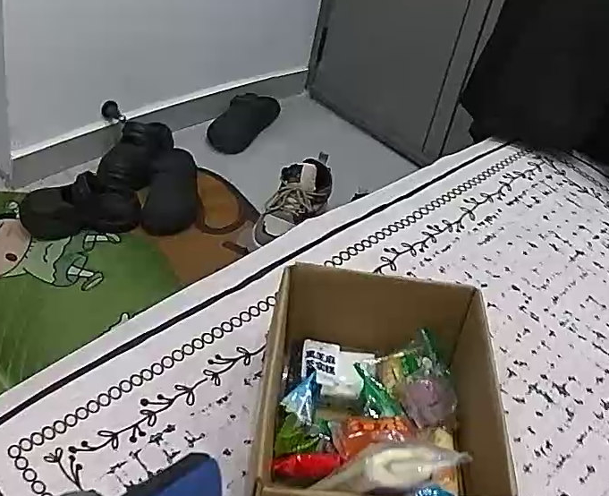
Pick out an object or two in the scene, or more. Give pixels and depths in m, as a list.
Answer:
- pale cream packet (396, 469): 0.342 m
- green mat (16, 295): 1.149 m

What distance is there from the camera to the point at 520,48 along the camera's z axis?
33.69 inches

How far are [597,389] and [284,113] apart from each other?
55.32 inches

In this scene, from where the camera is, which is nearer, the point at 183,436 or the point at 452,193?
the point at 183,436

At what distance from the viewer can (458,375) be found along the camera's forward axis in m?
0.512

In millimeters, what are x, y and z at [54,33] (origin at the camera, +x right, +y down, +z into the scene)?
(-538, -445, 1278)

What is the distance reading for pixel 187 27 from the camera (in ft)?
4.941

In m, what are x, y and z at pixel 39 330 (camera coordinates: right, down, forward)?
(-0.465, 0.133, 1.089)

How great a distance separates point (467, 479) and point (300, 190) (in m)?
0.942

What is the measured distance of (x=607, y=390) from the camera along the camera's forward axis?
54.6cm

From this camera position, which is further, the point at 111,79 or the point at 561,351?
the point at 111,79

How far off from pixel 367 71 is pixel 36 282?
3.316 feet

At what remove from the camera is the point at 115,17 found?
135.8cm

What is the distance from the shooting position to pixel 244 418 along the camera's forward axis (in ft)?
1.640

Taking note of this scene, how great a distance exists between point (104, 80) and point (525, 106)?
0.979 m

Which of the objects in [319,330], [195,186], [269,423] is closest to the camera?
[269,423]

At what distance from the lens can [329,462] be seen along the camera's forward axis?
430mm

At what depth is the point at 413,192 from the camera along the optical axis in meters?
0.746
